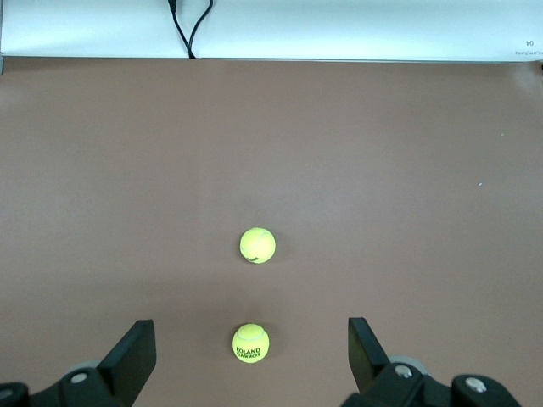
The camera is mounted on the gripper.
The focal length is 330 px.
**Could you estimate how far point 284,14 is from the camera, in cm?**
67.9 cm.

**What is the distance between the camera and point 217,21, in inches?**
26.7 in.

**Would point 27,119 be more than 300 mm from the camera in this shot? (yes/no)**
Yes.

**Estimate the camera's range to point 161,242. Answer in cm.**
66.3 cm.

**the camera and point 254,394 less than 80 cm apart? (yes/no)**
Yes.

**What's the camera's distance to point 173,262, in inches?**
26.1 in.

